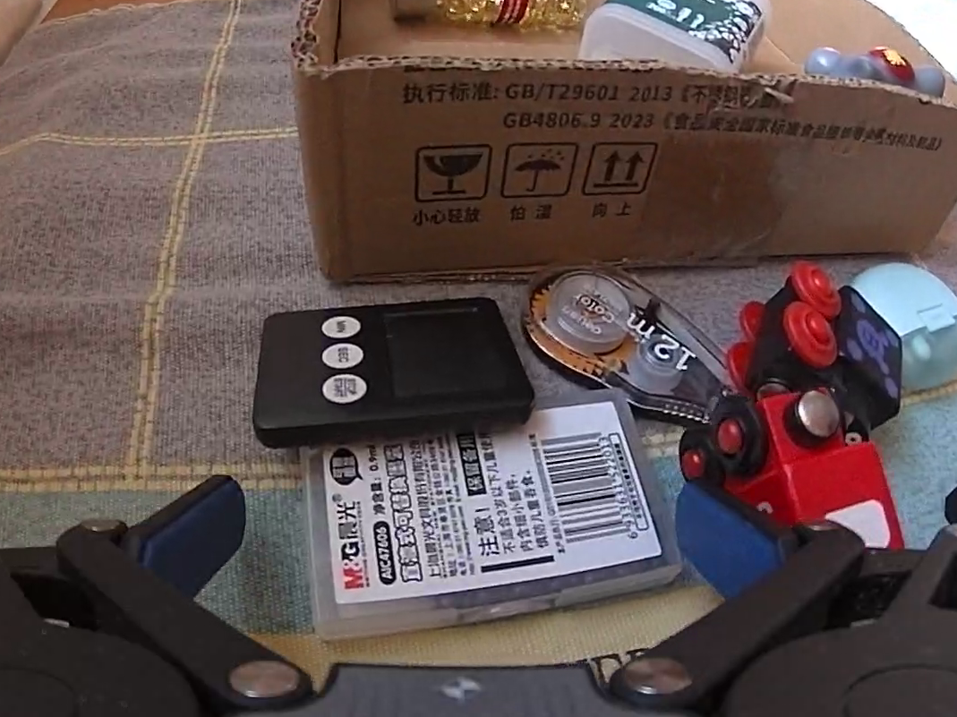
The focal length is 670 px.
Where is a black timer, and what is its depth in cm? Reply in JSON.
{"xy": [393, 369], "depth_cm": 17.2}
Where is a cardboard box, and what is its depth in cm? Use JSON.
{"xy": [647, 190], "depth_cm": 19.1}
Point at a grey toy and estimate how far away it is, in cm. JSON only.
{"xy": [870, 68], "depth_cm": 17.7}
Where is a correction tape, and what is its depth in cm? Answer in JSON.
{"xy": [610, 340], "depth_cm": 18.8}
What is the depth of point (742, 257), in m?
0.222
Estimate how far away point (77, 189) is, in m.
0.220
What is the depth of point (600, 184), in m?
0.187
